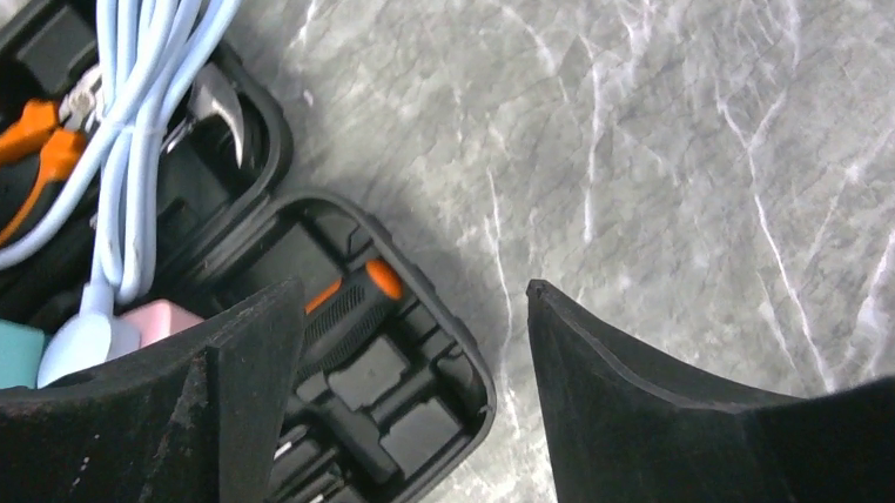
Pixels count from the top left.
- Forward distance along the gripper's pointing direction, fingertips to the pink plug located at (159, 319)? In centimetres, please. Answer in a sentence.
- Along the gripper's pointing direction, the pink plug located at (159, 319) lies ahead of the fingertips by 2.2cm.
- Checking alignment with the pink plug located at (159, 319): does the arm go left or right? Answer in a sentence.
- Measured against the claw, the pink plug located at (159, 319) lies left.
